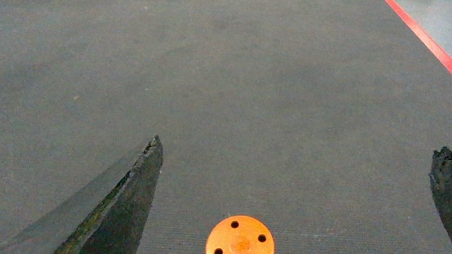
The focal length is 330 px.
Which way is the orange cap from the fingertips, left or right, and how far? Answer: 0.019 m left to line up with the orange cap.
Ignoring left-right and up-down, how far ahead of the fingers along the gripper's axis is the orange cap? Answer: Something like 0.061 m.
